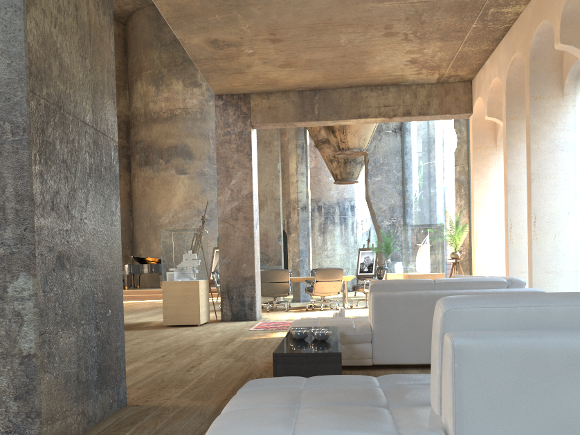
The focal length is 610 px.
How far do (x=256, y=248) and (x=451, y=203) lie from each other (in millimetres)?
21202

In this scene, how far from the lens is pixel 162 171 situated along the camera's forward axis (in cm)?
2442

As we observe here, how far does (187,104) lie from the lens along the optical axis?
2456 centimetres

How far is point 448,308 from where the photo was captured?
5.58 ft

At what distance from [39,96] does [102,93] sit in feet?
2.66

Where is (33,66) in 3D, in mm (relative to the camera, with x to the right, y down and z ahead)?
(-1144, -670, 2789)

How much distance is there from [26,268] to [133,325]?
24.9 feet

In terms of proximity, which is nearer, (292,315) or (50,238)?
(50,238)

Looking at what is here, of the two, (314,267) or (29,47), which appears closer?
(29,47)

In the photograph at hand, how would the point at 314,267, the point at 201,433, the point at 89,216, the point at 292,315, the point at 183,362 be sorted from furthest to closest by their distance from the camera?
the point at 314,267 > the point at 292,315 > the point at 183,362 > the point at 89,216 > the point at 201,433

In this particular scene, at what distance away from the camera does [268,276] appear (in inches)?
486

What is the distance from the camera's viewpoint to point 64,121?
307cm

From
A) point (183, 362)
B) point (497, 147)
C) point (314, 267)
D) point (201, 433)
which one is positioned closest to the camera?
point (201, 433)

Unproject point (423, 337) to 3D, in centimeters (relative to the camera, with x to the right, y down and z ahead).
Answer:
(106, 95, 477)

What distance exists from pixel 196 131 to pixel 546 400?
23.7m

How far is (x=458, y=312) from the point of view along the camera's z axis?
169cm

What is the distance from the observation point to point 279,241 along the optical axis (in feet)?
56.8

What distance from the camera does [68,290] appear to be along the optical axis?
2.97 meters

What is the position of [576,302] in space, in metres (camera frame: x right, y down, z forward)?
(0.79, 0.24, 1.68)

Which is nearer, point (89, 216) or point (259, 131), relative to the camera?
point (89, 216)

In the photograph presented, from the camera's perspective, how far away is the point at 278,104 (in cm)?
1051

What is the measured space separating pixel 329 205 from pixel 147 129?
7905 millimetres

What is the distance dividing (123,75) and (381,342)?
78.9 feet
